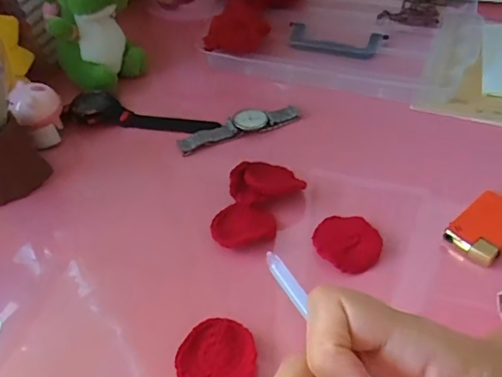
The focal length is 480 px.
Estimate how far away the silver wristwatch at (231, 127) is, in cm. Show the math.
Edges: (176, 144), (297, 108)
Physical span ≈ 11.9 cm
Apparent span = √((297 − 176)² + (144 − 108)²) = 126 px
Depth = focal length × physical span ÷ apparent span = 480 × 11.9 ÷ 126 = 45.3 cm
